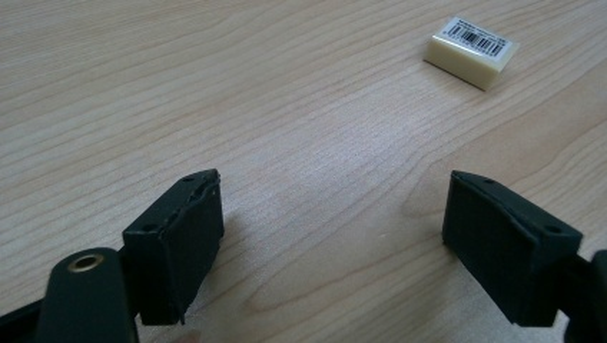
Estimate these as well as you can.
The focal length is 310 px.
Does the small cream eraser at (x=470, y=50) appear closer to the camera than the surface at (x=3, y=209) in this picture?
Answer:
No.
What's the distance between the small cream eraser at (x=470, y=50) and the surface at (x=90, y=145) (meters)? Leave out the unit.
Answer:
0.159
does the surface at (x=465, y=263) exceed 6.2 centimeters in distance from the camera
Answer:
Yes.
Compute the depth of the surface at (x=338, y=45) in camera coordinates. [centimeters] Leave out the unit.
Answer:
15.0
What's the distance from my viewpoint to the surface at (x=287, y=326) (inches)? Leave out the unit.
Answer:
3.6
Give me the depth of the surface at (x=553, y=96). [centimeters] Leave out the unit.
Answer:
13.6
